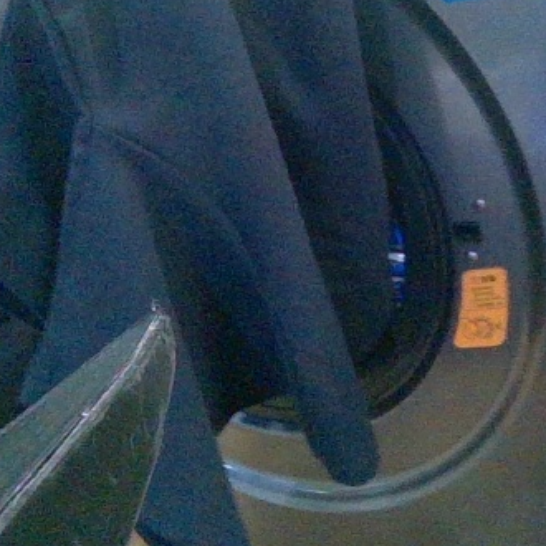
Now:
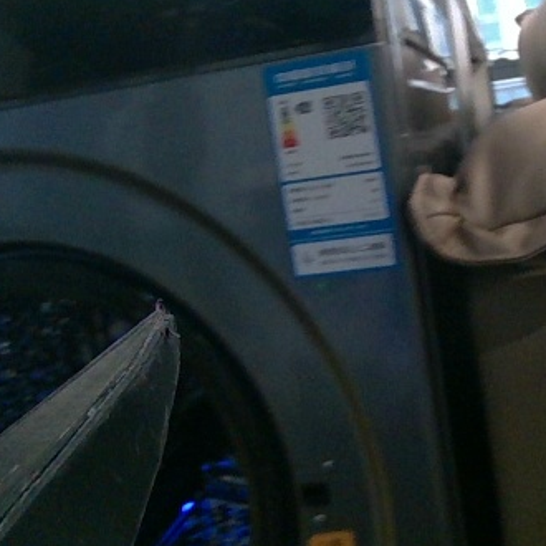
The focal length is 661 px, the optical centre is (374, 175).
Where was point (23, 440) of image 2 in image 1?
on the gripper
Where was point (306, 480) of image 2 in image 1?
[460, 218]
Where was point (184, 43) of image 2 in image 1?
out of view
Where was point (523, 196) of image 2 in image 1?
out of view
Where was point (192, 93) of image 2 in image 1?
out of view
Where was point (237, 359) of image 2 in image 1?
[384, 98]
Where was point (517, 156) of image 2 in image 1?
out of view
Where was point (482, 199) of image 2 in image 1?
out of view
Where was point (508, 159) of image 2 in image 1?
out of view
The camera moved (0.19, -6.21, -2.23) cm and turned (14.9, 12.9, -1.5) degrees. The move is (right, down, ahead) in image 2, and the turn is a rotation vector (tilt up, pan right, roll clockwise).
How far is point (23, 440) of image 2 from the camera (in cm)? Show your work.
Match in image 1: it moves with the camera, so can't triangulate
Estimated depth ≈ 7.0 cm
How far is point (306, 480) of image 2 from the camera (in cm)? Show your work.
Match in image 1: (460, 218)
Lens distortion: small
Without the rotation = (460, 218) rotated by (-14.9, -12.9, 1.5) degrees = (307, 398)
Disparity in y = 398 − 480 = -82 px
Pixels from centre = 398 − 175 = 223 px
Depth = (focal length × move down − pixels from centre × move ahead) / disparity = (661 × (-6.21) − 223 × (-2.23)) / (-82) = (-4104.81 − (-497.29)) / (-82) = -3607.52 / (-82) = 44.0 cm
